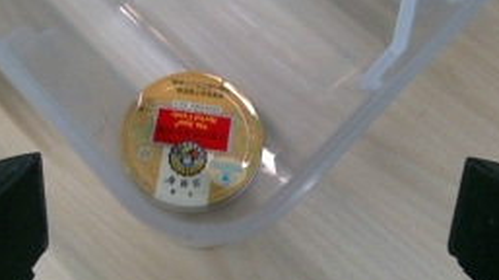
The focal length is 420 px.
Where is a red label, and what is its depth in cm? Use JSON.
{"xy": [193, 135], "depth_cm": 20.7}
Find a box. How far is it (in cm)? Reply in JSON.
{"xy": [338, 150], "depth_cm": 23.5}
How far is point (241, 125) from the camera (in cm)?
20.9
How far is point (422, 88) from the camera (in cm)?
25.2
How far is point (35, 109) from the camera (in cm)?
23.7
